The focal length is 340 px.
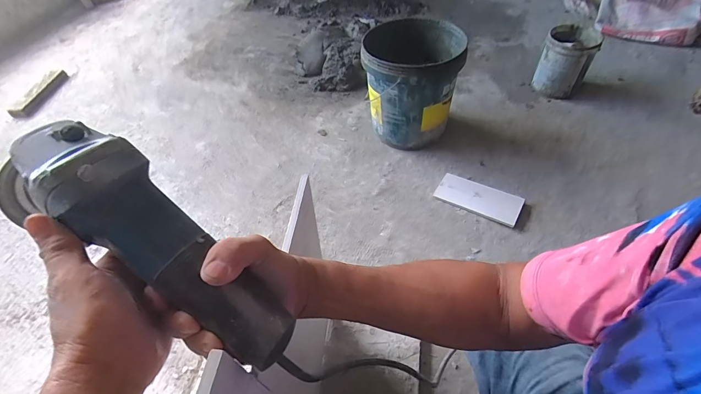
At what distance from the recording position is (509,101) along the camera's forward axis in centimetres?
125.2

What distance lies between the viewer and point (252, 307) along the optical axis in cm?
25.7

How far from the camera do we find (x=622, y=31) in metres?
1.401

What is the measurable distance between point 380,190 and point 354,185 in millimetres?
85

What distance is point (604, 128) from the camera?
1.142 metres

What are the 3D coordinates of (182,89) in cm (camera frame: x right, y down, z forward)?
(-72.4, -46.5, 148.5)

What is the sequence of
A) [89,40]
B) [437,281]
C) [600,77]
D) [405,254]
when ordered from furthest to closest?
[89,40], [600,77], [405,254], [437,281]

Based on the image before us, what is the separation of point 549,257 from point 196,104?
1417 mm

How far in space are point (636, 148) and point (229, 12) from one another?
199.8cm

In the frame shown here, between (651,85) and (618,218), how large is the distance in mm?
665

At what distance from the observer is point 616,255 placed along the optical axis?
26.7 cm

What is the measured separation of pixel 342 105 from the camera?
135.1 centimetres

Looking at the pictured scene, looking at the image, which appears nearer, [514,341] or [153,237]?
[153,237]

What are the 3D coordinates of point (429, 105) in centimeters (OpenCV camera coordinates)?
(23.0, -26.7, 100.1)

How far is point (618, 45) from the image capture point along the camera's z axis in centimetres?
138.0

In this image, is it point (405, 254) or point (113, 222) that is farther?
point (405, 254)

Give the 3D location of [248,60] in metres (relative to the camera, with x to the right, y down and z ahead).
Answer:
(-0.465, -0.622, 1.566)

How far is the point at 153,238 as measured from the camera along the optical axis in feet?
0.814

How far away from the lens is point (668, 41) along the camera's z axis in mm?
1355

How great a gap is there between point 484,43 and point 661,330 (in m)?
1.539

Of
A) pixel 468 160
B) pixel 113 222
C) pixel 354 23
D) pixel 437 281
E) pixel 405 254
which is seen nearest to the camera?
pixel 113 222

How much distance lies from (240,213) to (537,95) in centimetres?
110.8

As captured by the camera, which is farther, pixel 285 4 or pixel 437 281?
pixel 285 4
